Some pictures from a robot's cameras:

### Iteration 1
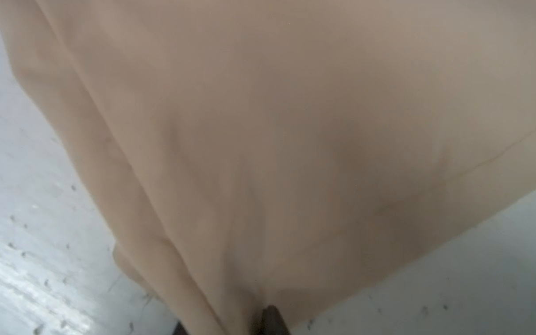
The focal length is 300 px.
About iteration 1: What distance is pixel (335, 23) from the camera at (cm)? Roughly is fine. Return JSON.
{"result_cm": 11}

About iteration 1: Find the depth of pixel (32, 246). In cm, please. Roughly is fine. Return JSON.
{"result_cm": 9}


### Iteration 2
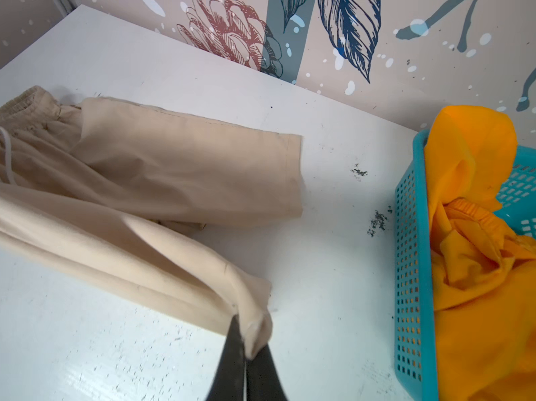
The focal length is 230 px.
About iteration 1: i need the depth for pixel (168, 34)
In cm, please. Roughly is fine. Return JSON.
{"result_cm": 9}


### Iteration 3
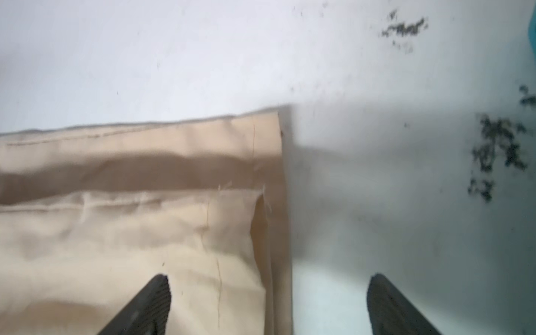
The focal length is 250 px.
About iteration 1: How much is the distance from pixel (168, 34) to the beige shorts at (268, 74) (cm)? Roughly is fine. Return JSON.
{"result_cm": 4}


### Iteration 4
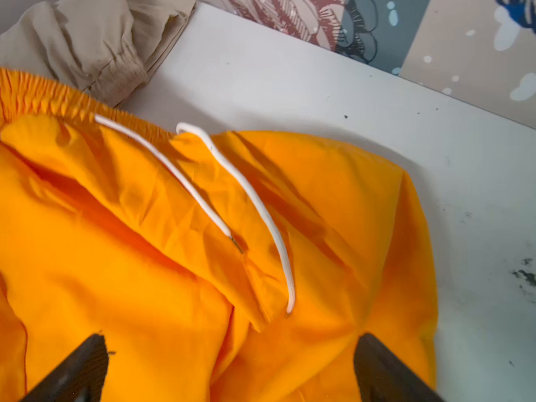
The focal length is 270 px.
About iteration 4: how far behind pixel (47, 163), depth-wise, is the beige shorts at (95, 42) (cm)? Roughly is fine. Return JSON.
{"result_cm": 13}

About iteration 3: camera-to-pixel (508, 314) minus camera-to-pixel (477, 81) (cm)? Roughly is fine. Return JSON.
{"result_cm": -2}


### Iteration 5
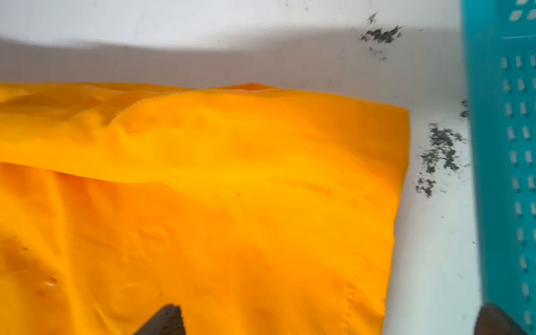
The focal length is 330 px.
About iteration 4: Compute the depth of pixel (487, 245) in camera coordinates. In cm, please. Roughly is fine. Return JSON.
{"result_cm": 27}

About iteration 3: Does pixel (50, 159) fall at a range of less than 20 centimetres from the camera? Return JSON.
{"result": false}

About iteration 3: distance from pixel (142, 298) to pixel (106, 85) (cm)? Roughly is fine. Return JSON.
{"result_cm": 24}

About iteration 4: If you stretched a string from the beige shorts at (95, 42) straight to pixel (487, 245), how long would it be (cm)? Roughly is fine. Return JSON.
{"result_cm": 48}

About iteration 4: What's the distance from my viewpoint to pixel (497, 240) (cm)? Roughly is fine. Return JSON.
{"result_cm": 27}

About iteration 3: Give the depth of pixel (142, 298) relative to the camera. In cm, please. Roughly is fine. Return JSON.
{"result_cm": 8}

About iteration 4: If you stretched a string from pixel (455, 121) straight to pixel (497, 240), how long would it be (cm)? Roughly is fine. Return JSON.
{"result_cm": 12}

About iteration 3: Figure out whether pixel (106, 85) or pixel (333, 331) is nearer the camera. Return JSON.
{"result": "pixel (333, 331)"}

